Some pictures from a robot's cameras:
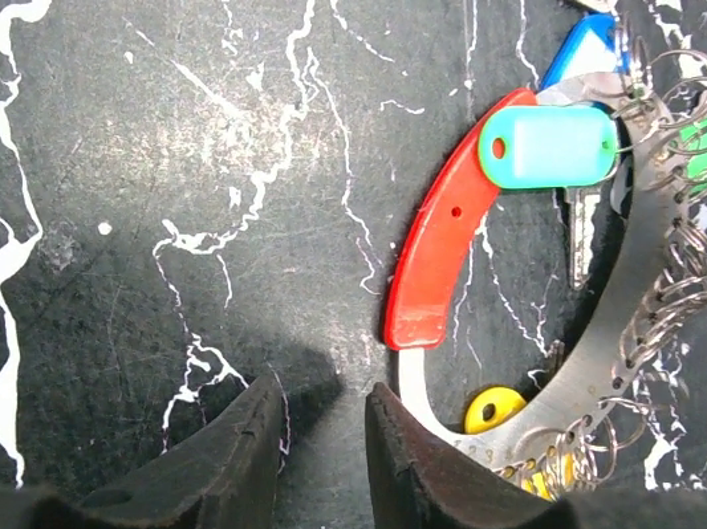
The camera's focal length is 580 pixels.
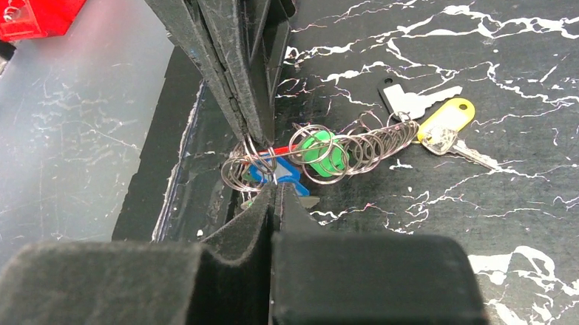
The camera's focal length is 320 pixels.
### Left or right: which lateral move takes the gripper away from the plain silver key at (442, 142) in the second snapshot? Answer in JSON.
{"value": "left"}

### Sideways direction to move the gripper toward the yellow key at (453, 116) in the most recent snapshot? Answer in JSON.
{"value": "right"}

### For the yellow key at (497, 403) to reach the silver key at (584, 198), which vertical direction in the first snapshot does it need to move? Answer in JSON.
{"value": "up"}

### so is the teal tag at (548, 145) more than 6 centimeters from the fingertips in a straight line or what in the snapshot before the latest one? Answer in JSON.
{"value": true}

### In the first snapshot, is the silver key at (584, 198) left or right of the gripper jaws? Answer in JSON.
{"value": "right"}

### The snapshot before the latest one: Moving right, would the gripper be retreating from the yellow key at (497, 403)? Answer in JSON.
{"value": false}

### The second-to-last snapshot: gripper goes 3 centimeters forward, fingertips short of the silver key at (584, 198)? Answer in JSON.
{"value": true}

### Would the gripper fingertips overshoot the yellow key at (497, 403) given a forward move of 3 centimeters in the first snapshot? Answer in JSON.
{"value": true}

